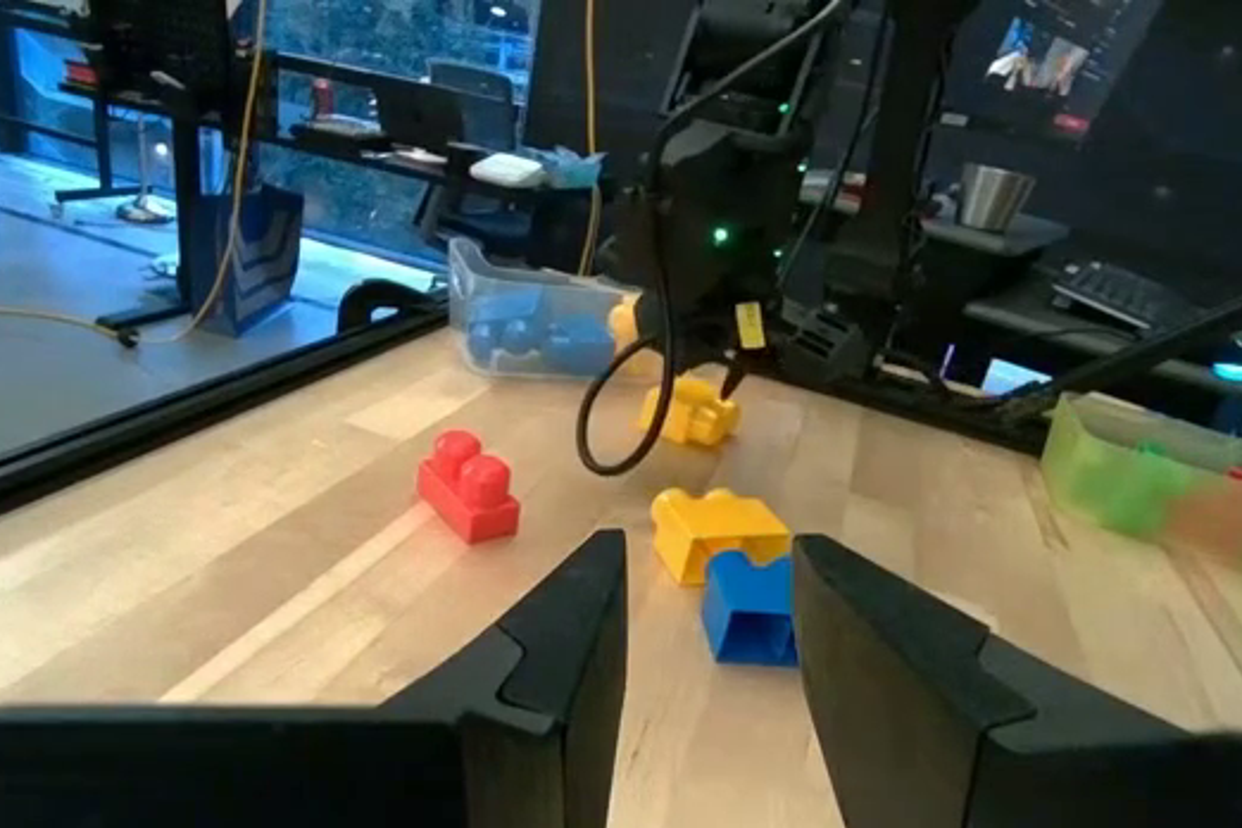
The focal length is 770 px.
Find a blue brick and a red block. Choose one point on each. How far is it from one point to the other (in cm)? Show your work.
Blue brick: pixel (748, 593), depth ≈ 36.7 cm
Red block: pixel (462, 477), depth ≈ 41.9 cm
Difference across the image ≈ 15.6 cm
Depth difference = 41.9 - 36.7 = 5.2 cm
Total distance = sqrt(difference across the image^2 + depth difference^2) = sqrt(15.6^2 + 5.2^2) = 16.4 cm
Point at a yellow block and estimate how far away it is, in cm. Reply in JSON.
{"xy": [717, 522], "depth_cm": 41.9}
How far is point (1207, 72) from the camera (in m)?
2.655
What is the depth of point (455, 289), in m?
0.650
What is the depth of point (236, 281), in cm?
273.0
